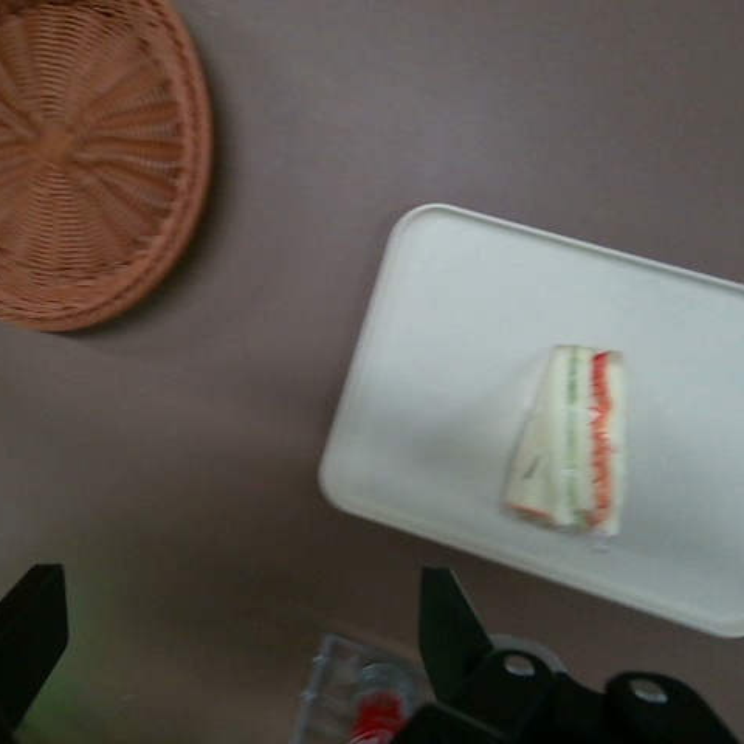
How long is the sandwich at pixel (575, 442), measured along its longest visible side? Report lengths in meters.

0.143 m.

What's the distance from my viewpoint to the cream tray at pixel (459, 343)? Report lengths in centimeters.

48.1 cm.

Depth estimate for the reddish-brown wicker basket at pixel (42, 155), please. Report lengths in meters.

0.506 m.

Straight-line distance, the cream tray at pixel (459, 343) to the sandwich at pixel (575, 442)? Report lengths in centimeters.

11.8 cm.

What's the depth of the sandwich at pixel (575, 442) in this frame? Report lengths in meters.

0.468 m.

